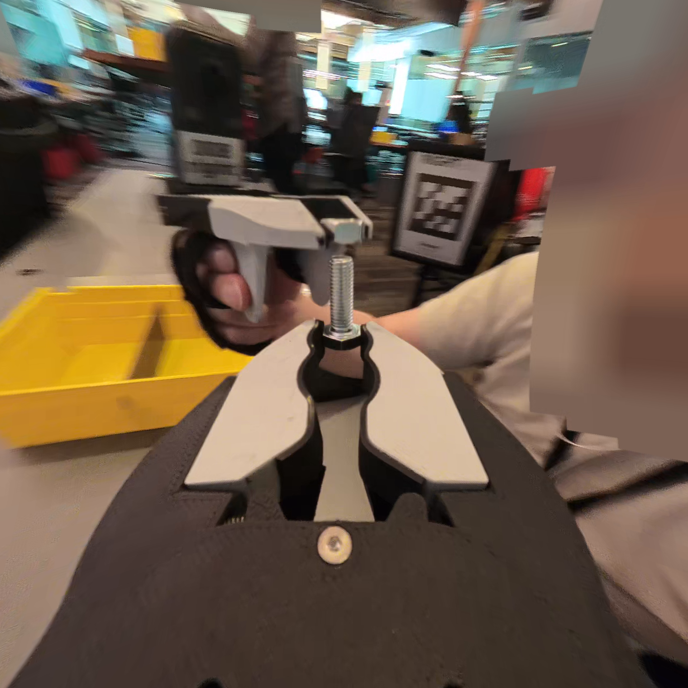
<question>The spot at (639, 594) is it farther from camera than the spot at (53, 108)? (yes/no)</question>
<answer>no</answer>
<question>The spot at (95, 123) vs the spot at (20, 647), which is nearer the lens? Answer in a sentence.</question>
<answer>Of the spot at (95, 123) and the spot at (20, 647), the shallower in depth is the spot at (20, 647).</answer>
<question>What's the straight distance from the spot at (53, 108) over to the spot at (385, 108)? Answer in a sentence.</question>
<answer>The distance from the spot at (53, 108) to the spot at (385, 108) is 4.13m.</answer>
